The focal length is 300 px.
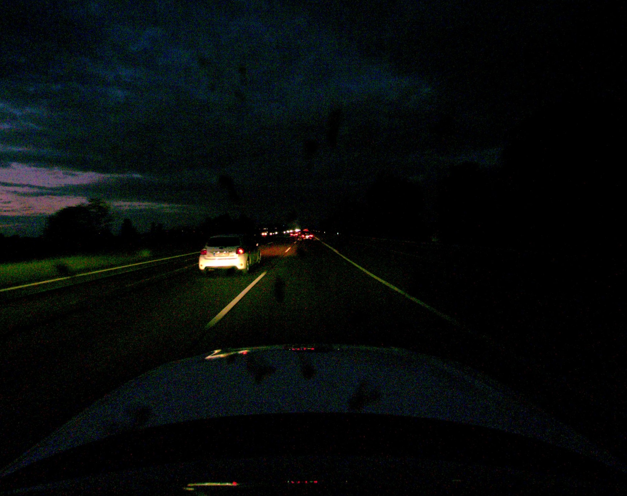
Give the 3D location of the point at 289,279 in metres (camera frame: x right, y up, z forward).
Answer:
(-0.79, -0.98, 9.60)

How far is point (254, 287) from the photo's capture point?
27.5 feet

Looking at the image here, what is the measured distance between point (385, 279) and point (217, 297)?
4983mm

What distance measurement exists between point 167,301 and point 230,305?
1557 mm

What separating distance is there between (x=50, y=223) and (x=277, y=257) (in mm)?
41570

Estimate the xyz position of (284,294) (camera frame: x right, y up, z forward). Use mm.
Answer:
(-726, -1109, 7414)

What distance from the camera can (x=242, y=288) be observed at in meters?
8.17

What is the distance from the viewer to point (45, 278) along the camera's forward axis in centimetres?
1049

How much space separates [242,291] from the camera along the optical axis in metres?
7.75

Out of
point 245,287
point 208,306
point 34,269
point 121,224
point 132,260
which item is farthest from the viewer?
point 121,224

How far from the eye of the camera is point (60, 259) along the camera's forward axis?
38.3ft

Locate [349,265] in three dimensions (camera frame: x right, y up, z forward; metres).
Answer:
(1.52, -0.73, 13.22)

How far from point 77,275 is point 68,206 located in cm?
4067

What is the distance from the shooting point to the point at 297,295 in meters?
7.24

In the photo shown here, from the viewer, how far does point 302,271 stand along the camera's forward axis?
11617 mm

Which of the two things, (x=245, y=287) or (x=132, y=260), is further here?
(x=132, y=260)

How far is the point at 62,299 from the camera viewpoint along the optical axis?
570 centimetres

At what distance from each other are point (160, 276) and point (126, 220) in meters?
54.3

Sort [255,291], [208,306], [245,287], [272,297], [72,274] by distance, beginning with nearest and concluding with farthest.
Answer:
1. [208,306]
2. [272,297]
3. [255,291]
4. [245,287]
5. [72,274]

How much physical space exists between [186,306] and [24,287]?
6645 mm

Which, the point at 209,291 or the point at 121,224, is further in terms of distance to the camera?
the point at 121,224

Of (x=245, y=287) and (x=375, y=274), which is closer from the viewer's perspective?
(x=245, y=287)

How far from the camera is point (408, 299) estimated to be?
669cm
